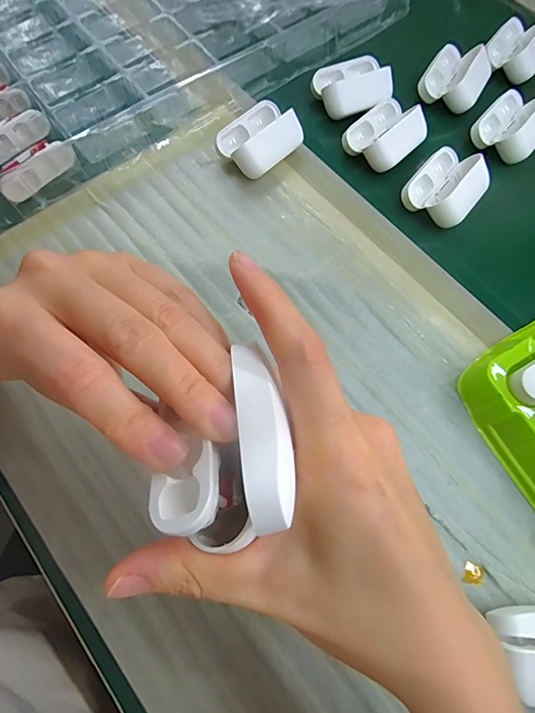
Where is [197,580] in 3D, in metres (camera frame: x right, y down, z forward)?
(-0.021, 0.067, 0.118)

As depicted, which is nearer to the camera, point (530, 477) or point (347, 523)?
point (347, 523)

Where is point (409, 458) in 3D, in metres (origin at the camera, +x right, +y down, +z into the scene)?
(0.092, 0.066, 0.255)

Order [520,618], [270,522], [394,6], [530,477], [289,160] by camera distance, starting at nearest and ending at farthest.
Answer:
[270,522]
[520,618]
[530,477]
[289,160]
[394,6]

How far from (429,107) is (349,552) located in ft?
1.341

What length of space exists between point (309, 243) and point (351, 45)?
24.7 cm

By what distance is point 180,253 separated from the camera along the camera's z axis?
12.21 inches

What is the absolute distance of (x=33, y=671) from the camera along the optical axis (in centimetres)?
26.1

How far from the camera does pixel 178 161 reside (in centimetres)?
33.9

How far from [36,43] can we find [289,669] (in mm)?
559

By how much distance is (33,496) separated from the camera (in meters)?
0.251

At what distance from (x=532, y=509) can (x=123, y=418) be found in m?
0.257

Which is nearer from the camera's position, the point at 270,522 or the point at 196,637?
the point at 270,522

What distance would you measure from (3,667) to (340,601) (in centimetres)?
26.2

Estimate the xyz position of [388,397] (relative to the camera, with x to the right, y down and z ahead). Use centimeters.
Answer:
(8.4, 2.8, 27.2)

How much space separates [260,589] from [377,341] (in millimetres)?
200

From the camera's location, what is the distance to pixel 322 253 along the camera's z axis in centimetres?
30.2

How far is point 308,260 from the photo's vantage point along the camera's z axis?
0.978 ft

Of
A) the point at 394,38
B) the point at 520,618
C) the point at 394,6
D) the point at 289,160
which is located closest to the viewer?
the point at 520,618

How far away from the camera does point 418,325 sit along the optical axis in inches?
11.33

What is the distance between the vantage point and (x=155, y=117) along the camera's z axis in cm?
35.5

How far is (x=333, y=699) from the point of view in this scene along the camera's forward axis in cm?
21.3
